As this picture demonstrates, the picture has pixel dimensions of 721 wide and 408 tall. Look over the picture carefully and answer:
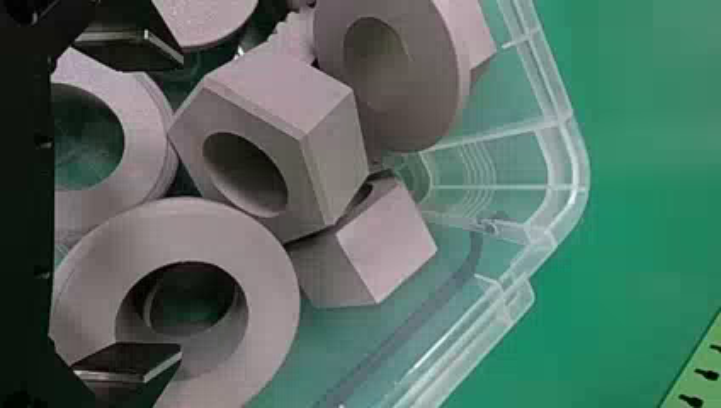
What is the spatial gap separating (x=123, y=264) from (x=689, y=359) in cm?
72.5

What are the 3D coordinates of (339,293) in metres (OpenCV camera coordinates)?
(-0.013, 0.050, 0.215)

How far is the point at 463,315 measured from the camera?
17.1cm

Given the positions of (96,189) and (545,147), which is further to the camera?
(545,147)

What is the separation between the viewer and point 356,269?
0.654 ft

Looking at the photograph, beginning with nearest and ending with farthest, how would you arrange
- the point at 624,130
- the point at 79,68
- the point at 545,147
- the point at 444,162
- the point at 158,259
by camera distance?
the point at 158,259 → the point at 79,68 → the point at 545,147 → the point at 444,162 → the point at 624,130

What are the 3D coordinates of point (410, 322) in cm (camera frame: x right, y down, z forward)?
(2.4, 5.8, 18.6)

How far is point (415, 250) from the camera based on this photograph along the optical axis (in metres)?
0.22

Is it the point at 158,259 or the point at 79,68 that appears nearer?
the point at 158,259

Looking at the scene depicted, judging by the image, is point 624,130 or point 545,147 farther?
point 624,130

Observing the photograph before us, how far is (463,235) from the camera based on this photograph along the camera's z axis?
0.23m

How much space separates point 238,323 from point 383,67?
0.15m

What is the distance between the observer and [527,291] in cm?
19.3

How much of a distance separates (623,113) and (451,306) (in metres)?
0.43

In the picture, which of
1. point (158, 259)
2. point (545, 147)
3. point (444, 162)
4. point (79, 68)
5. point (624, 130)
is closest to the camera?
point (158, 259)

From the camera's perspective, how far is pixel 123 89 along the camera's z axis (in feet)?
0.58

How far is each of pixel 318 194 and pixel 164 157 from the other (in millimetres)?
85

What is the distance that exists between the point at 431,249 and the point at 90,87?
0.20 m

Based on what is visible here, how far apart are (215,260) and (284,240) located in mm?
52

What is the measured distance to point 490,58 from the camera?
0.18 m

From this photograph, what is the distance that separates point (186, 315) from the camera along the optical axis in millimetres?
208

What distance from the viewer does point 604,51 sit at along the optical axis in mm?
442

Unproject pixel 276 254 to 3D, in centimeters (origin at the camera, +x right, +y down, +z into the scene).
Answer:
(-3.8, 2.1, 16.4)
